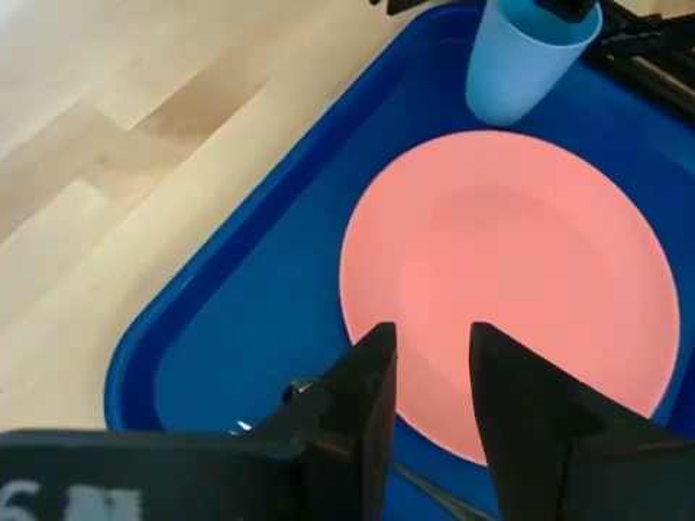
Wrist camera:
> What distance is there between the point at (223, 463) and the point at (268, 154) in inches? Answer in JSON.
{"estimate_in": 14}
> Could you work out the distance between the point at (671, 303) and the point at (186, 285) in inches? Answer in JSON.
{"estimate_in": 14}
> How far away from the viewer does the point at (449, 421) sit in inches? Answer in JSON.
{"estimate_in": 12}
> Report the depth value at the point at (268, 154). In inches, please. Answer in JSON.
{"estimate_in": 15}
> Find the depth of the point at (671, 303). In inches, please. Answer in JSON.
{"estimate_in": 13}
> How big is the depth gap between the point at (186, 285) and the point at (546, 395) in inches? Answer in JSON.
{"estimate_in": 10}
